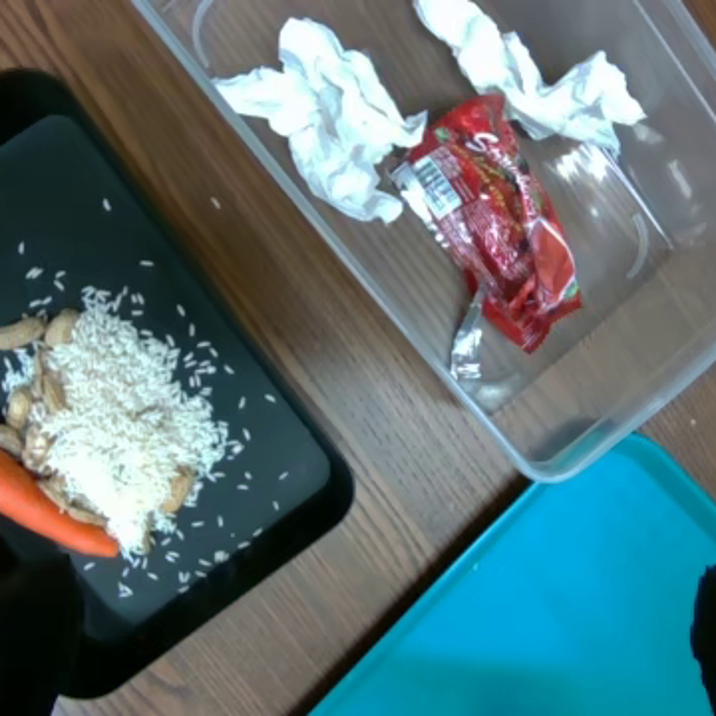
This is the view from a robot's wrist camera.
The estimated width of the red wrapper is 6.2 centimetres.
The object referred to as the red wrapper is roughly 12.4 centimetres long.
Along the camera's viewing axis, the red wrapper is 34.7 centimetres out.
